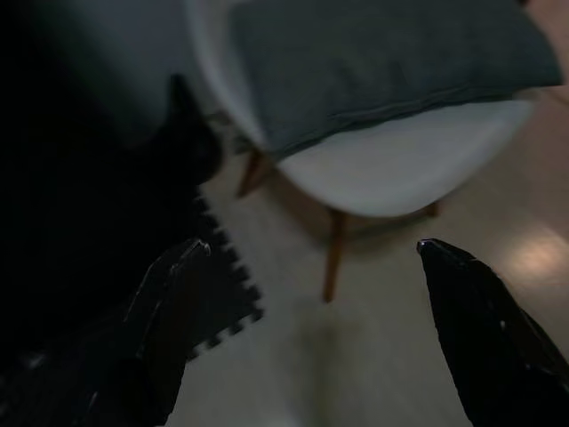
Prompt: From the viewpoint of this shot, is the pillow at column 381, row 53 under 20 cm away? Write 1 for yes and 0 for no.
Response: 0

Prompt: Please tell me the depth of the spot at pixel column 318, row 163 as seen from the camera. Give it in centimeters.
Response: 43.3 cm

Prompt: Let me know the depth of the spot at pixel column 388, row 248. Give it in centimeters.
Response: 85.5 cm

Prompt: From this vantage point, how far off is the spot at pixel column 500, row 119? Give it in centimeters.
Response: 45.0 cm

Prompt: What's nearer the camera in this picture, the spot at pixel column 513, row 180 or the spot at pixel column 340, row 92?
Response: The spot at pixel column 340, row 92

